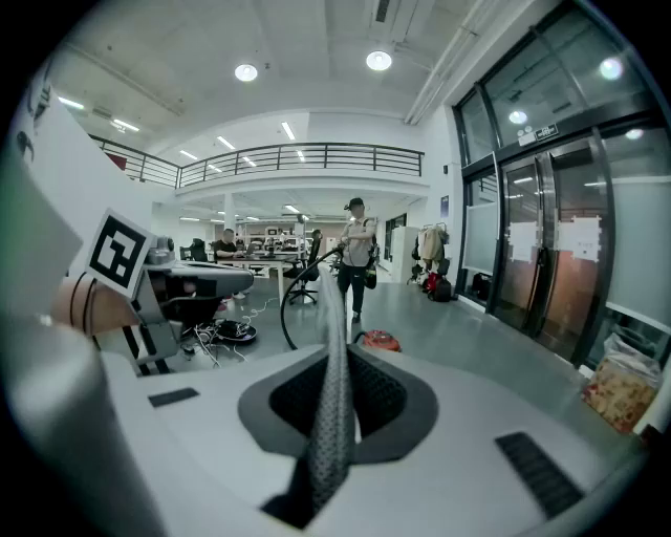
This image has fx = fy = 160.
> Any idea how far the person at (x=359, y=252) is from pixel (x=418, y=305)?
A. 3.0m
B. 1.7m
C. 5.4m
B. 1.7m
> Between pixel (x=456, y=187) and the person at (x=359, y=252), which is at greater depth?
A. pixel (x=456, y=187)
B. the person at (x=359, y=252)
A. pixel (x=456, y=187)
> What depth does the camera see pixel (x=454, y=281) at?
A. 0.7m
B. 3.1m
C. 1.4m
B. 3.1m
